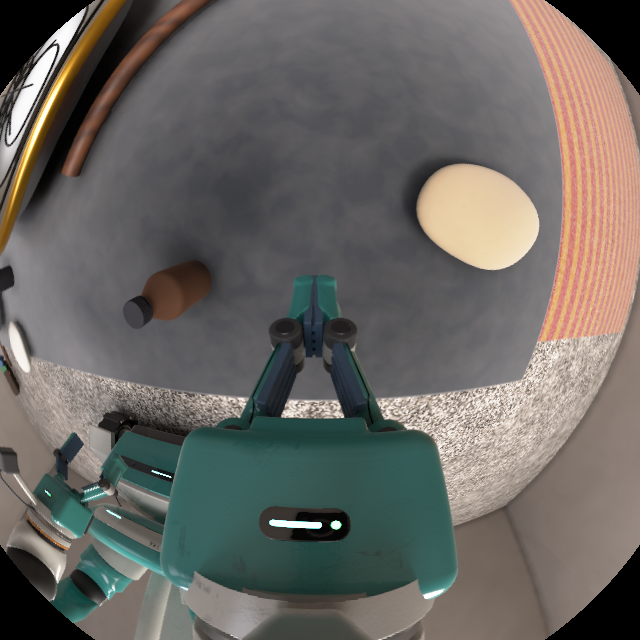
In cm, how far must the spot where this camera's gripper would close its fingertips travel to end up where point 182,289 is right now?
16.2

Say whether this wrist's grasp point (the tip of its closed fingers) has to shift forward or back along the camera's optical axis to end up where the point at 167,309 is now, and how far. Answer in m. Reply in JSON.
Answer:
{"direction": "forward", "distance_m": 0.066}

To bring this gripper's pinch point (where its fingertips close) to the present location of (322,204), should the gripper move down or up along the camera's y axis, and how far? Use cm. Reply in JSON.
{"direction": "up", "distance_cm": 12.6}

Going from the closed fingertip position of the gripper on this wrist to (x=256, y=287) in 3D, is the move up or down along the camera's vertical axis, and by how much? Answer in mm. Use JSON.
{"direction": "up", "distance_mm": 33}

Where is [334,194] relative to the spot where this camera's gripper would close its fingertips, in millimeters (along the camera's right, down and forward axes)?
(20, -137, 111)

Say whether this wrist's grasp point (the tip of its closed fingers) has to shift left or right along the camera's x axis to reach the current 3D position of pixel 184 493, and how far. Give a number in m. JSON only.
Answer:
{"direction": "left", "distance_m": 0.029}

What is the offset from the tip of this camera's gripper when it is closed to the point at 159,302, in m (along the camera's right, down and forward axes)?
(-0.152, -0.008, 0.055)

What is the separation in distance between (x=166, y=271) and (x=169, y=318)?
5.0 centimetres

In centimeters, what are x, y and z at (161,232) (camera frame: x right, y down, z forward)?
(-21.8, -12.0, 25.8)

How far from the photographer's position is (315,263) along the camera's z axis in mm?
280

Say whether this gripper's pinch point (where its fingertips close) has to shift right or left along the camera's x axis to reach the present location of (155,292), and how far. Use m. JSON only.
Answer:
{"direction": "left", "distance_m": 0.157}

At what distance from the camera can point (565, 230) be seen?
0.275 meters

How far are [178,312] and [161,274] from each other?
44 mm

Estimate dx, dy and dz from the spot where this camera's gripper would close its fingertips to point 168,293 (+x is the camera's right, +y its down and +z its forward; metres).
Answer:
(-0.147, -0.017, 0.063)

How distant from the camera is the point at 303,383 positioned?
351 millimetres

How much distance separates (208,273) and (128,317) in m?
0.127

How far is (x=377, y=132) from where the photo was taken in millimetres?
214

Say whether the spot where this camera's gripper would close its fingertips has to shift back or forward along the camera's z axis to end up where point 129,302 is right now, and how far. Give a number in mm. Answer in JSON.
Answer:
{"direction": "forward", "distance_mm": 25}

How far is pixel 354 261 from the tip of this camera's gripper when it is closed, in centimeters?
16.2

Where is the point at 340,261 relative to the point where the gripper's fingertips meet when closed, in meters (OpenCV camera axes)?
(0.028, -0.062, 0.143)
